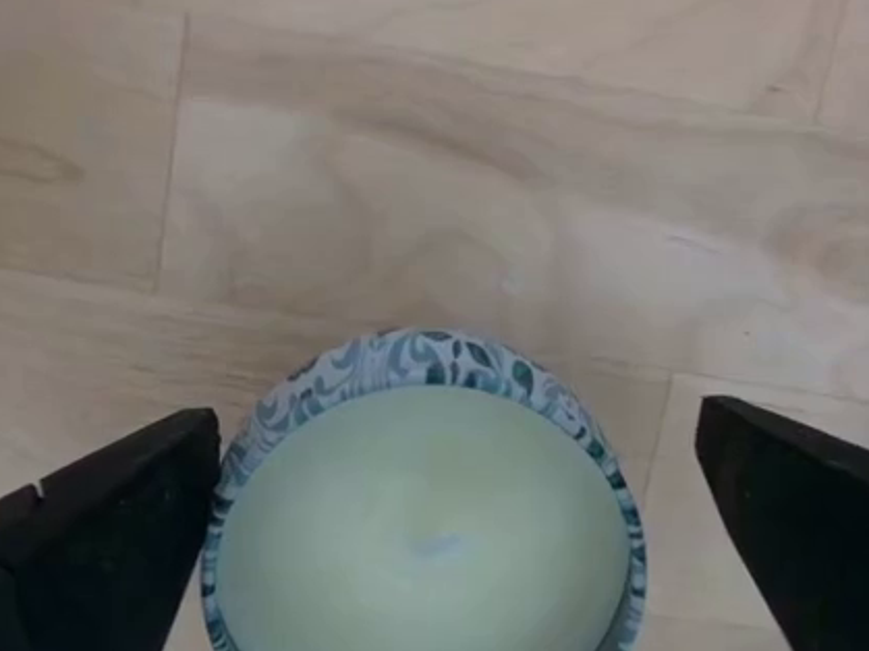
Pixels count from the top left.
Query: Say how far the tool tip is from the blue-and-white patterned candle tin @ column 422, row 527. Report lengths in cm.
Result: about 1.8 cm
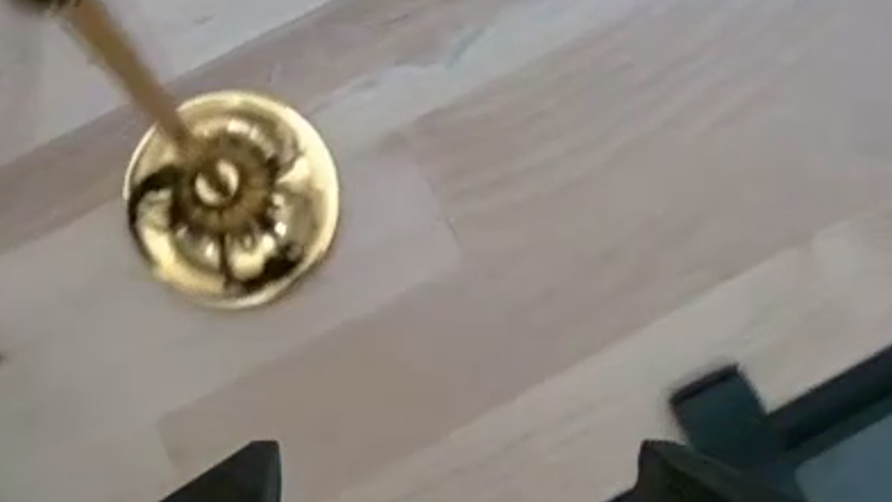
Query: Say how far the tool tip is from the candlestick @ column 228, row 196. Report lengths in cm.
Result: about 15.4 cm
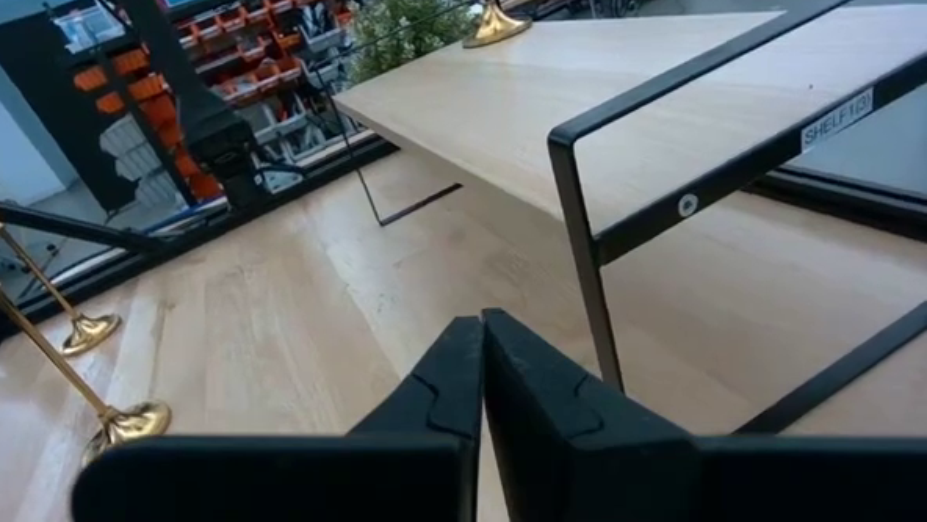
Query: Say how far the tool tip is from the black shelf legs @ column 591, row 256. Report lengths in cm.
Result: about 4.6 cm
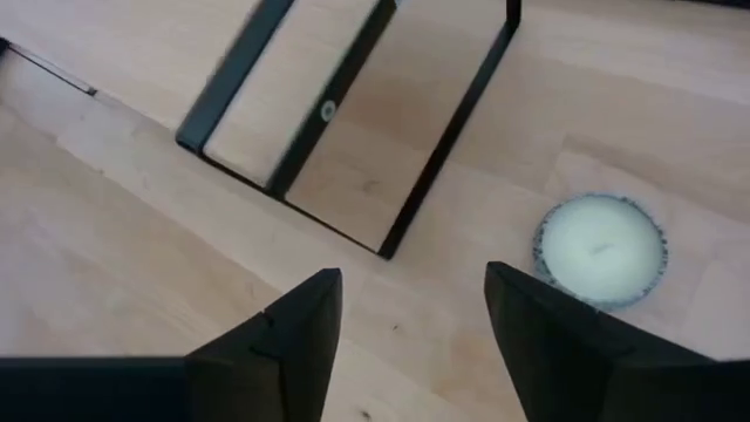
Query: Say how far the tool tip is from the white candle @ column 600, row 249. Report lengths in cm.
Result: about 13.6 cm
